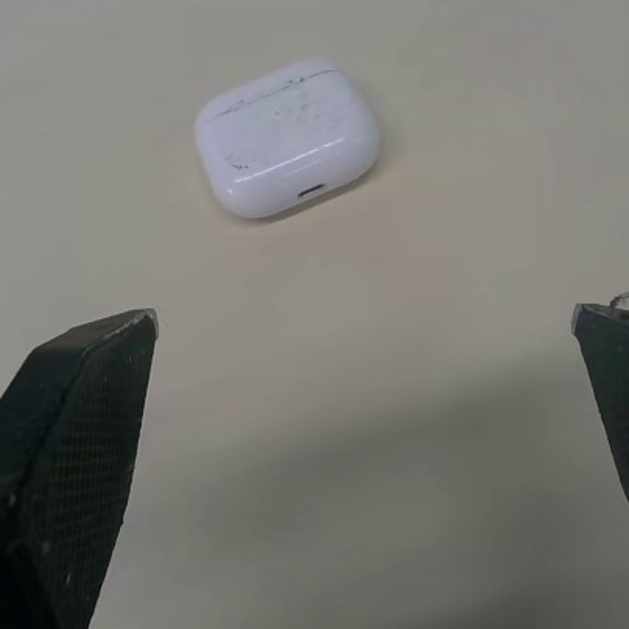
**I'd like to know the width of the small white plastic earbud case. (in centimetres)**
4.9

**I want to know how far the small white plastic earbud case is from the camera. (in centimetres)**
17.0

